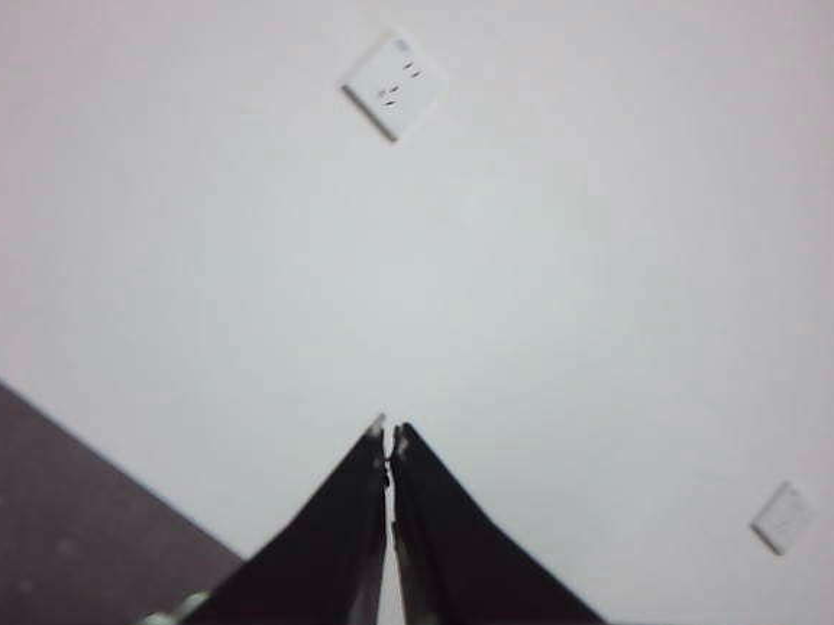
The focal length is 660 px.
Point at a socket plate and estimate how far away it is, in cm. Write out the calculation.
Location: (393, 86)
Edges: (364, 57), (422, 115)
Span in the image = √((422 − 364)² + (115 − 57)²) = 82 px
Real span ≈ 9.5 cm
Distance from the camera = focal length × real span / span in the image = 660 × 9.5 / 82 = 76.5 cm
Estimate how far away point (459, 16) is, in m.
0.79
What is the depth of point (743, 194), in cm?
91.1
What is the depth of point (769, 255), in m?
0.93
